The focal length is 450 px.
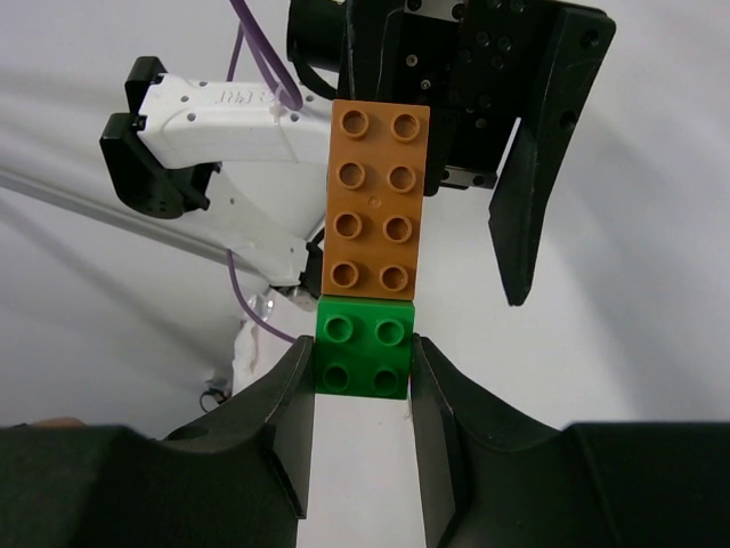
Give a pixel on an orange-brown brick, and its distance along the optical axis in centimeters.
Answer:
[372,200], 14.3 centimeters

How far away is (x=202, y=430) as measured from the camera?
73 mm

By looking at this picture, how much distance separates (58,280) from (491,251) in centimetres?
108.4

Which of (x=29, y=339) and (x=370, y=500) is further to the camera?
(x=29, y=339)

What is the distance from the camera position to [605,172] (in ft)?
1.458

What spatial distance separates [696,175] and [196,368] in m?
1.449

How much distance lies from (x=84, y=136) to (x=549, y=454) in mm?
970

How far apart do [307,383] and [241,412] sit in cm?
3.4

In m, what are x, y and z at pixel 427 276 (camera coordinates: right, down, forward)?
(0.075, -0.004, 0.630)

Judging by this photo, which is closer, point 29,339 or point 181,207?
point 181,207

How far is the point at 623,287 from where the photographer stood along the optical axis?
39.2 cm

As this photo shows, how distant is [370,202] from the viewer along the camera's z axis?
143 millimetres

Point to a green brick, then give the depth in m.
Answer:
[363,356], 0.142 m

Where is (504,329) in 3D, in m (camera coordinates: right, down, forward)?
(0.142, 0.054, 0.486)

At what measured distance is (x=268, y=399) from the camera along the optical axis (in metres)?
0.091

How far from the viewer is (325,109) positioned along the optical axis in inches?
13.54

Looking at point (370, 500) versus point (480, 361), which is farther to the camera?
point (370, 500)

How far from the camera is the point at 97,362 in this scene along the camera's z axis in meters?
1.383

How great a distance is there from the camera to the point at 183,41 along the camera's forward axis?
0.718m
